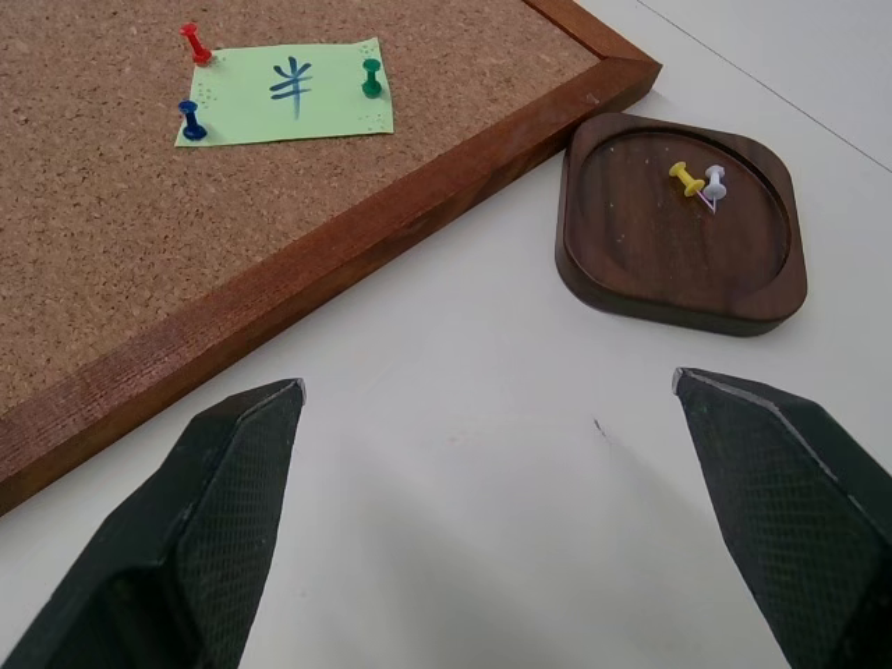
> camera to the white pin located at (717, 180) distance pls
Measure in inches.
Approximately 8.1 in
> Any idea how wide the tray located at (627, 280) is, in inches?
Approximately 3.6 in
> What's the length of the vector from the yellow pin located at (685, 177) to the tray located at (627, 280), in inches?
Approximately 2.1 in
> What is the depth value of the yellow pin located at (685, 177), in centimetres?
Approximately 20.6 cm
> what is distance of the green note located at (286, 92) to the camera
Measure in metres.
Approximately 0.212 m
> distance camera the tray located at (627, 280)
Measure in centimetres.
Approximately 18.8 cm
